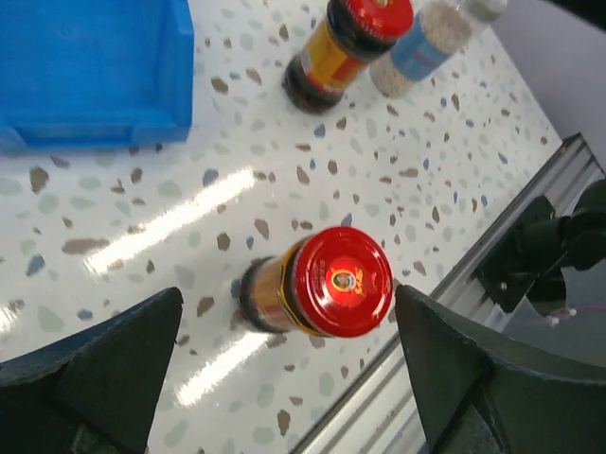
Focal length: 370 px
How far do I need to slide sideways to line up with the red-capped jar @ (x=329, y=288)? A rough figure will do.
0.02m to the right.
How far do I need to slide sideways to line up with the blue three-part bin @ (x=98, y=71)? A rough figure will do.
0.17m to the left.
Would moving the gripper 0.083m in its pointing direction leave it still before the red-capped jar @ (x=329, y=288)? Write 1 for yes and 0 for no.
0
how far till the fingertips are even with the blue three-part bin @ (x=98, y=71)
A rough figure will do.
0.23m.
